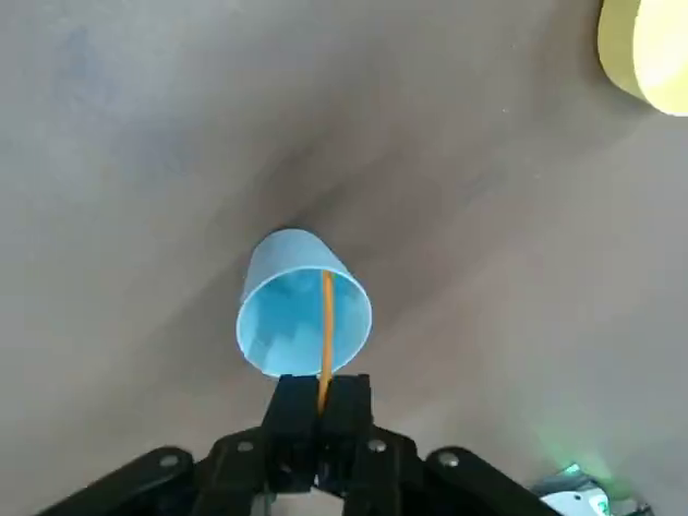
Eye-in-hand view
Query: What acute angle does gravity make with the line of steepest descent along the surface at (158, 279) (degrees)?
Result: 90
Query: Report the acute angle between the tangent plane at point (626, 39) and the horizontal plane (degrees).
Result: 77
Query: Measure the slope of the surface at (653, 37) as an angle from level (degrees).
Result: 2
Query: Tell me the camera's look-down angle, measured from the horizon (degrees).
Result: 61
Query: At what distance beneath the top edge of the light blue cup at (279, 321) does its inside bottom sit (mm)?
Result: 77
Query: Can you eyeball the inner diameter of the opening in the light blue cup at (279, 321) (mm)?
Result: 70
